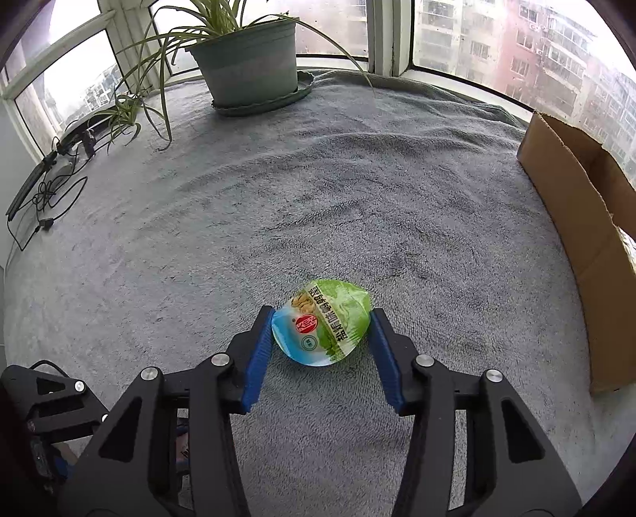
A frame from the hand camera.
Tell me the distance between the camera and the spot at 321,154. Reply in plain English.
The camera sees the spot at 321,154 at a depth of 200 mm.
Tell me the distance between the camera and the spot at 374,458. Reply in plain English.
The camera sees the spot at 374,458 at a depth of 83 mm.
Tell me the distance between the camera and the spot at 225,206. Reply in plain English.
The camera sees the spot at 225,206 at a depth of 180 mm.
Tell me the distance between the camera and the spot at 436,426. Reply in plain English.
The camera sees the spot at 436,426 at a depth of 47 mm.
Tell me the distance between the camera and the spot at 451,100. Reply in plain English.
The camera sees the spot at 451,100 at a depth of 258 mm.
